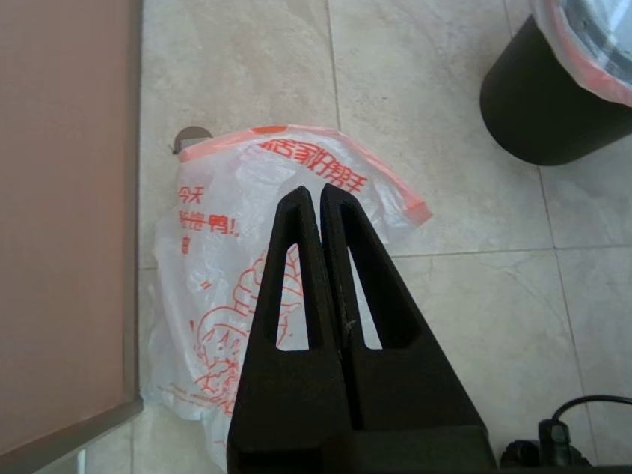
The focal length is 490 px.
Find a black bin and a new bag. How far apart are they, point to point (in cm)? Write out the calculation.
Black bin: at (546, 114), depth ≈ 65.4 cm
New bag: at (224, 247), depth ≈ 48.4 cm
Gap across the image ≈ 45.2 cm
Depth gap = 65.4 - 48.4 = 17.0 cm
Total distance = √(gap across the image² + depth gap²) = √(45.2² + 17.0²) = 48.3 cm
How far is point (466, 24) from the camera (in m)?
0.811
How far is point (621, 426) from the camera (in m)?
0.658
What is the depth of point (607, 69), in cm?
49.4
